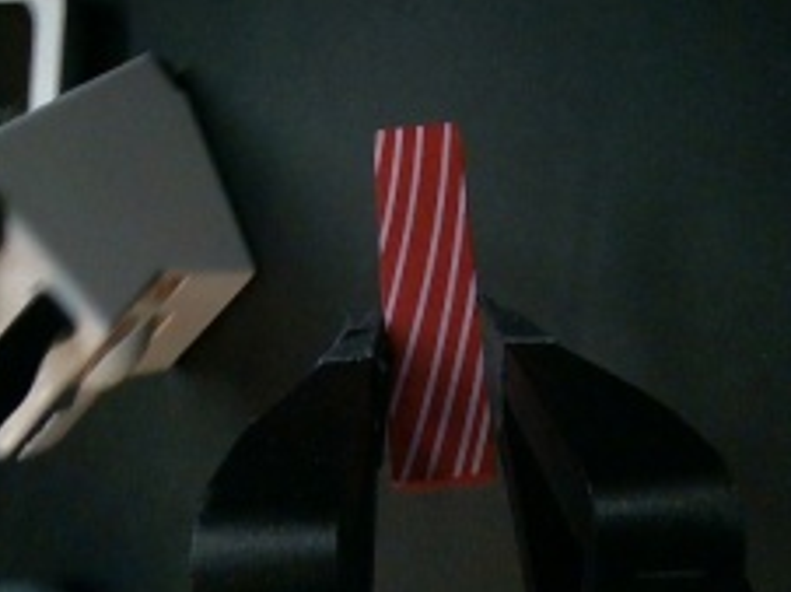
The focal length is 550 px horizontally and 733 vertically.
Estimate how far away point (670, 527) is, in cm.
7.1
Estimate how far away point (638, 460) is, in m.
0.08
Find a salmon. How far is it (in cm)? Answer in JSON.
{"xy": [432, 299], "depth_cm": 13.2}
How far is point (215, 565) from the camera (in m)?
0.07
